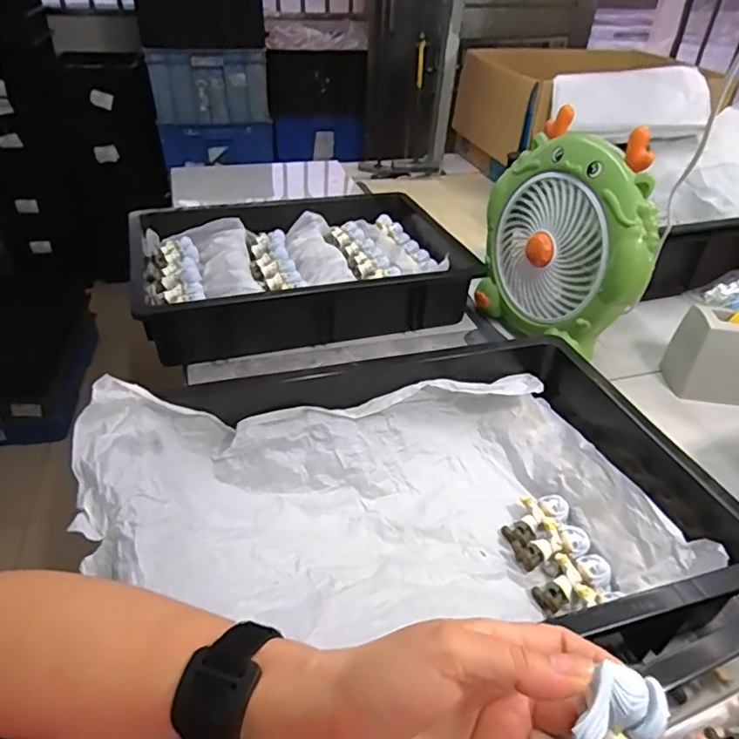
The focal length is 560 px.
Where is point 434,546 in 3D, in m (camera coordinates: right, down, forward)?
(0.053, 0.145, 0.457)

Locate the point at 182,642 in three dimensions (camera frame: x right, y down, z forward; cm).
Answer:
(-8.5, 12.5, 25.6)

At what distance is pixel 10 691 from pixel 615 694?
0.852ft

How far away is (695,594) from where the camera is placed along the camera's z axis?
0.348m

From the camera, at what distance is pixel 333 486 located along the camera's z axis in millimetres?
496

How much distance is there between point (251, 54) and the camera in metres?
2.022

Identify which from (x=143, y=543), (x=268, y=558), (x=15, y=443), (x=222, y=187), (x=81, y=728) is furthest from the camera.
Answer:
(x=15, y=443)

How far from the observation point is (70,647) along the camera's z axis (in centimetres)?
25.6

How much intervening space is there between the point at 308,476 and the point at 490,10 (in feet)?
6.978

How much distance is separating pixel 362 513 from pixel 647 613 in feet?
0.746

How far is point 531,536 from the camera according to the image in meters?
0.462

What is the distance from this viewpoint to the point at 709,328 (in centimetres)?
60.5

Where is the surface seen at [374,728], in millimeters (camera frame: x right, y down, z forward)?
(2, 138, 214)

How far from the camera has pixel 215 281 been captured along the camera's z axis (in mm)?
719

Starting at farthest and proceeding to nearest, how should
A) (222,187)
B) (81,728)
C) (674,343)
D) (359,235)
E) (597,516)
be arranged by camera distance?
(222,187) > (359,235) > (674,343) > (597,516) > (81,728)

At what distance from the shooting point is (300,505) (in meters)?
0.486

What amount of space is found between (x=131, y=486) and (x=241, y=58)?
2012 millimetres

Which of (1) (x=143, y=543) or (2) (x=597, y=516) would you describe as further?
(2) (x=597, y=516)

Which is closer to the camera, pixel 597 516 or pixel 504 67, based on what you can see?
pixel 597 516

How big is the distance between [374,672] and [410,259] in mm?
634

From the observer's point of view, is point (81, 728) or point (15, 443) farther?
point (15, 443)

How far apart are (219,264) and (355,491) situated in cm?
40.1

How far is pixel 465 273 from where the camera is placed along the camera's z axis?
2.277 ft
